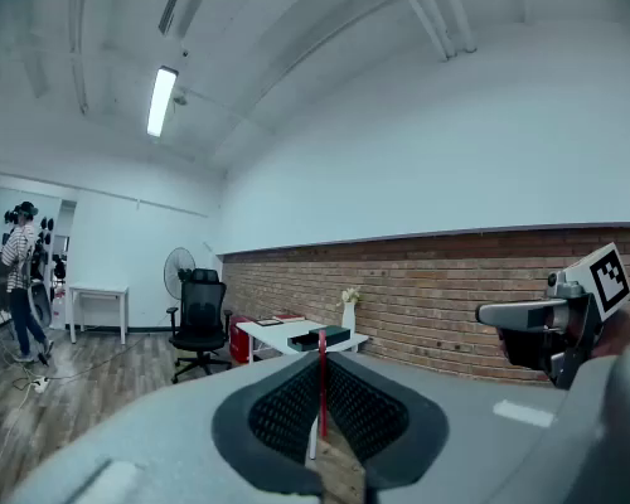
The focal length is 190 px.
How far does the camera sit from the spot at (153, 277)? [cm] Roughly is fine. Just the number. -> 258
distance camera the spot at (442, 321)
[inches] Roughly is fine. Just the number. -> 37
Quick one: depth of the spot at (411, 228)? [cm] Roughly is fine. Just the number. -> 103
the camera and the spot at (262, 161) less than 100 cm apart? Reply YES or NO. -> NO
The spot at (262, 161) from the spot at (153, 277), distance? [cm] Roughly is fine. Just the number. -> 255
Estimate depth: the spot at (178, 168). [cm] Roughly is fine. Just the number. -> 290
